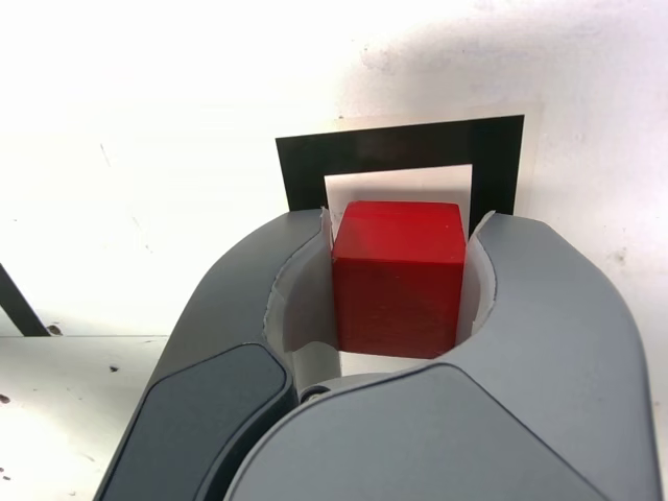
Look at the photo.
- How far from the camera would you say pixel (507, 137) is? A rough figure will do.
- 16 cm
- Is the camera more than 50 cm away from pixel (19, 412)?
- no
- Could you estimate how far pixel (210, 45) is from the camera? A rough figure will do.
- 15 cm
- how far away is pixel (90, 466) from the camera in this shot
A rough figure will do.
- 34 cm
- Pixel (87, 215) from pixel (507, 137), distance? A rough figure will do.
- 20 cm
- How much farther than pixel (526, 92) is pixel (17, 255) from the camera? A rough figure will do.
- 7 cm
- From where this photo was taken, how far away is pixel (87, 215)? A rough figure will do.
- 20 cm
